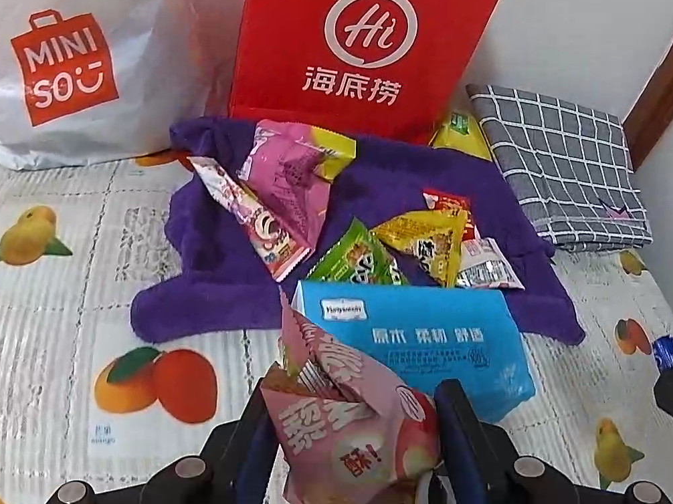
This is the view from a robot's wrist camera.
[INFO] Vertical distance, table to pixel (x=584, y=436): 0.0 cm
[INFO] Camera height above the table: 25.0 cm
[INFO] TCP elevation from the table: 13.2 cm
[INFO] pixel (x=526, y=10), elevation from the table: 21.4 cm
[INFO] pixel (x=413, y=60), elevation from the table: 13.1 cm
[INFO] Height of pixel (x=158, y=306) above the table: 2.5 cm
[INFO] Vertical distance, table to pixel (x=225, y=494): 16.6 cm
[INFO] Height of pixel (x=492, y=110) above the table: 7.9 cm
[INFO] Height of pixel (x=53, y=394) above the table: 0.0 cm
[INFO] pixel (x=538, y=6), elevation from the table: 22.9 cm
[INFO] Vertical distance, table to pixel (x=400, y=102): 8.2 cm
